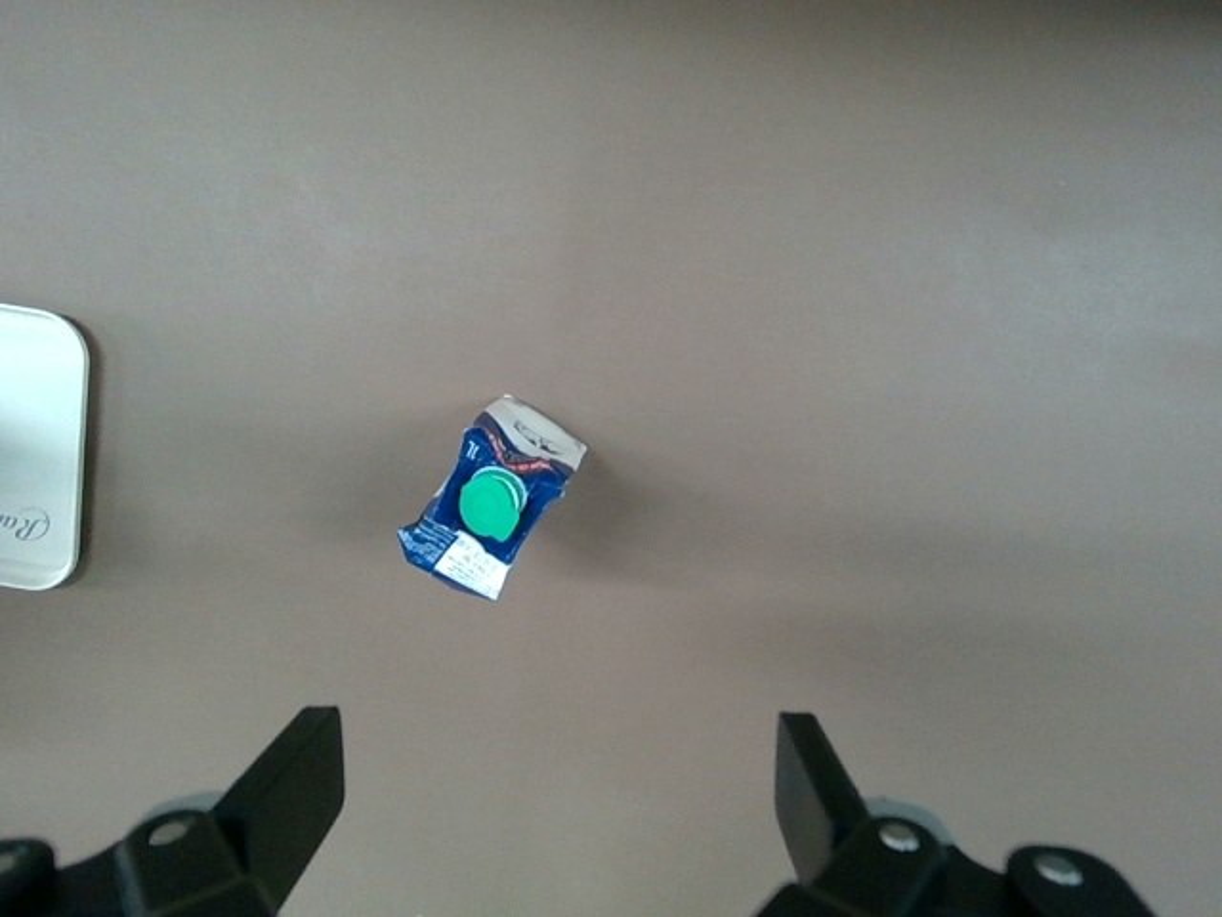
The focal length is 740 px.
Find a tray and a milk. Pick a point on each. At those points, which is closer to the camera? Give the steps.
Tray: pixel (41, 447), depth: about 56.5 cm
Milk: pixel (493, 503), depth: about 37.0 cm
Compare the depths: 37.0 < 56.5
Closer: milk
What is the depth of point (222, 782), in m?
0.617
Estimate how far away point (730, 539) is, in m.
0.573
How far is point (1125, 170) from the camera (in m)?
0.524
